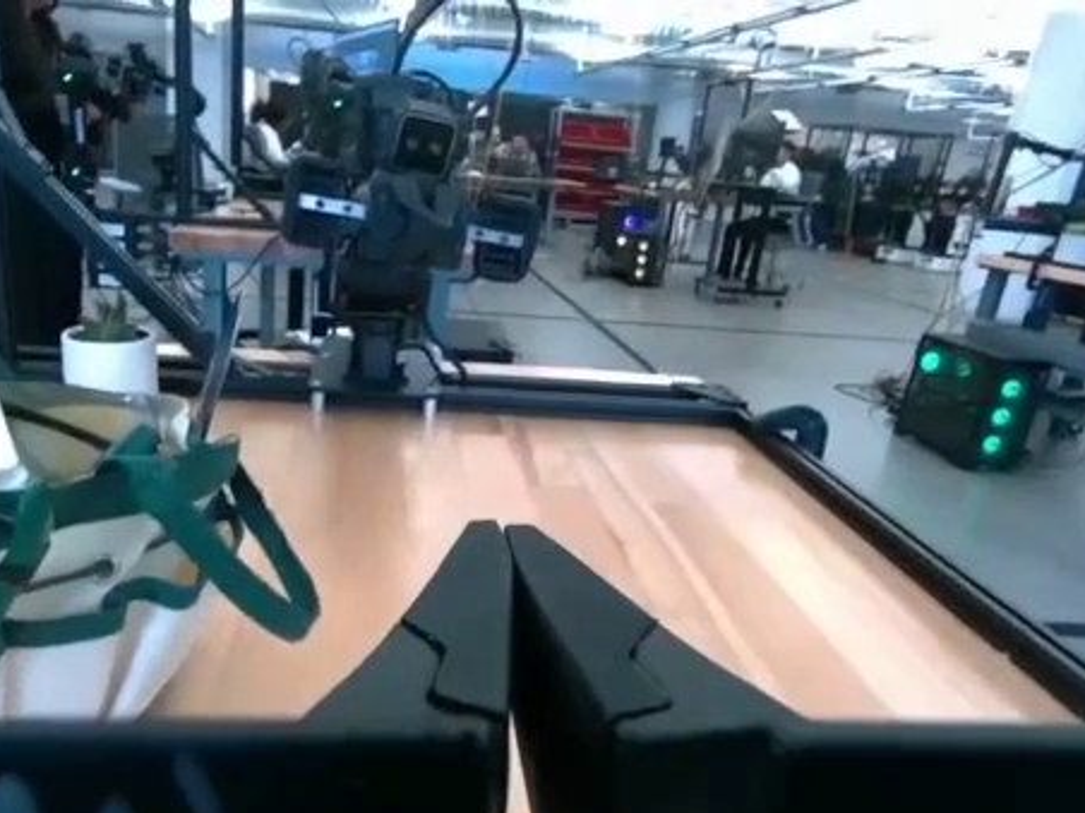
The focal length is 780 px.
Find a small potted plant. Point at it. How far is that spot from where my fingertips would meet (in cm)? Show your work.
Where the fingertips would meet: at (512, 559), depth: about 10.9 cm
Small potted plant: at (106, 346), depth: about 62.5 cm
Ahead = object depth - fingertip depth = 62.5 - 10.9 = 51.6 cm
Right of the fingertips: about -27.5 cm
Down from the fingertips: about -8.3 cm
Straight-line distance = sqrt(ahead^2 + right^2 + down^2) = sqrt(51.6^2 + (-27.5)^2 + (-8.3)^2) = 59.1 cm
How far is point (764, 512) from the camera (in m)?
0.596
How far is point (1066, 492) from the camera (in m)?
2.914
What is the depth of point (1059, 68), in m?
3.318
